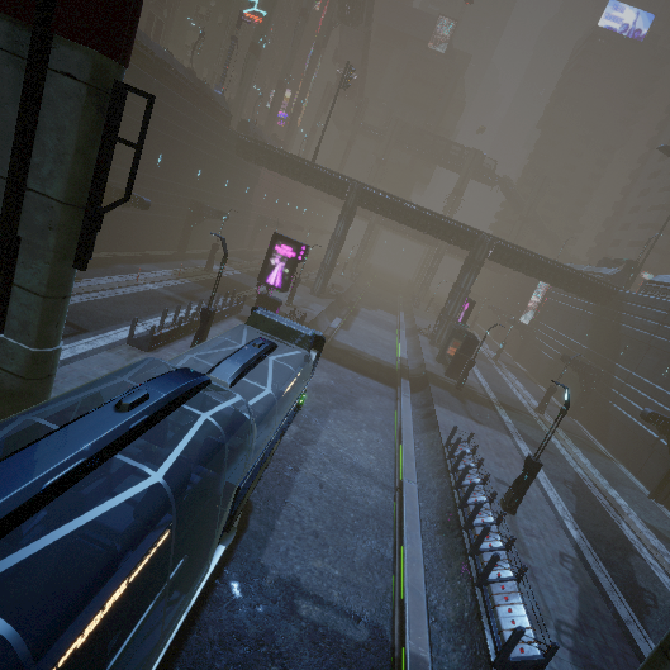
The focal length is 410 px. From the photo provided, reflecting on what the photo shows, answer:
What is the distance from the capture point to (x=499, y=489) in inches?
711

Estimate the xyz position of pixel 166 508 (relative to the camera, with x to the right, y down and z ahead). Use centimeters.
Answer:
(-237, 244, 576)

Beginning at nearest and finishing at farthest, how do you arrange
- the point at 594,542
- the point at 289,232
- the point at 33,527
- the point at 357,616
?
1. the point at 33,527
2. the point at 357,616
3. the point at 594,542
4. the point at 289,232

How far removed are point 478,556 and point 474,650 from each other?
2956 millimetres

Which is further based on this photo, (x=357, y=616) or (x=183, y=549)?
(x=357, y=616)

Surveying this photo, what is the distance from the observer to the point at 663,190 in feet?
208

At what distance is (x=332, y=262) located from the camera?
41.6 meters

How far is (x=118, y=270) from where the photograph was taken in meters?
26.1

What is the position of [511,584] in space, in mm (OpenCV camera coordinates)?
(4998, 7067, 11531)

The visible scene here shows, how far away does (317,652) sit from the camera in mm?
9532

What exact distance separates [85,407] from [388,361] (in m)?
24.8

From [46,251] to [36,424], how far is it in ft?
12.5

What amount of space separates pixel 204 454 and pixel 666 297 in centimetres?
3749

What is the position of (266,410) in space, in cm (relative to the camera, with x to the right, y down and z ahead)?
(-177, 196, 1056)

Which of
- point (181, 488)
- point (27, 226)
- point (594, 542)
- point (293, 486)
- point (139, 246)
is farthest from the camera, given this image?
point (139, 246)

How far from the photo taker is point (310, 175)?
39468mm

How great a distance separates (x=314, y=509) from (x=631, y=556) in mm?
13844

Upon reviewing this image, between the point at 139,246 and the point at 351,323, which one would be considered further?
the point at 351,323

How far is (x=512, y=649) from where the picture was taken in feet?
30.9

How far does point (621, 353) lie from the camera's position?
33.7m

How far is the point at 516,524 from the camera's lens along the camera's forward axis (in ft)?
52.0

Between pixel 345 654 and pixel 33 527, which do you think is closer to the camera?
pixel 33 527

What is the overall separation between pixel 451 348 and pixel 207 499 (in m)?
31.7
